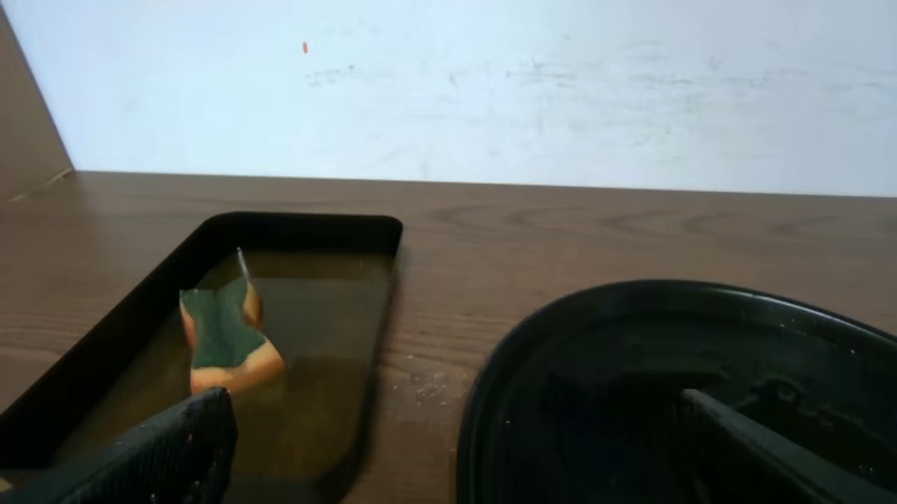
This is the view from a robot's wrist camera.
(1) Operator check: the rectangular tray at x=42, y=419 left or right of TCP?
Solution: Left.
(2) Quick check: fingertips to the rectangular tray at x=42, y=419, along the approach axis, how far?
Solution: 114 mm.
